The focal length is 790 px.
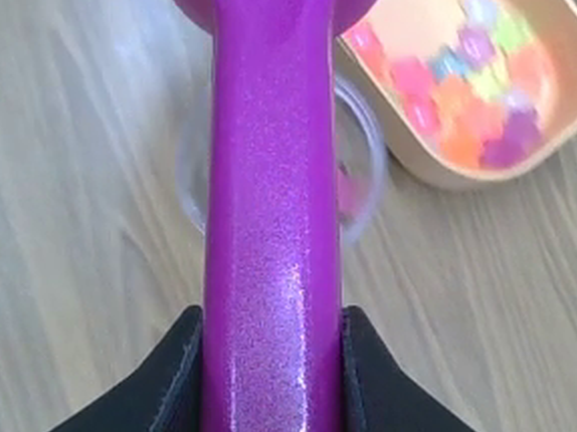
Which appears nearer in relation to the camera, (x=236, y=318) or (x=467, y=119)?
(x=236, y=318)

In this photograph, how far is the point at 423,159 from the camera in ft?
1.13

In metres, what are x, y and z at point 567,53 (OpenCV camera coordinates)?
(0.133, -0.078, 0.373)

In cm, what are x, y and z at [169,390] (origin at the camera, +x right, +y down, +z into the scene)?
(-1.5, 2.3, 10.3)

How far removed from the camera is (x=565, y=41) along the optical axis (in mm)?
371

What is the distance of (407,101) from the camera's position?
1.226ft

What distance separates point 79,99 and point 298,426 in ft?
0.90

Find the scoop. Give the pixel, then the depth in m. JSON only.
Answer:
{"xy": [264, 35], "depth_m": 0.146}

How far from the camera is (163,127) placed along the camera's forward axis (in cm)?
36.4

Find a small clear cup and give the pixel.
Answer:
[354,165]

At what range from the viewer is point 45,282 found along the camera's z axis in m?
0.35

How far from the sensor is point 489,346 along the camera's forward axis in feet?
1.22

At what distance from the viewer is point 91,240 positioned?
352 mm

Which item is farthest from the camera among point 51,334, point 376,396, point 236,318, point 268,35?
point 51,334

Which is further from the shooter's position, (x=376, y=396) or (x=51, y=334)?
(x=51, y=334)

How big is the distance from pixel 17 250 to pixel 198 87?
10.9 centimetres

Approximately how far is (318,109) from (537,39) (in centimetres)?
28.0

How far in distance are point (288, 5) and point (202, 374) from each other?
2.83 inches

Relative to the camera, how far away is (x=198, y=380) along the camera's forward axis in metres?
0.12
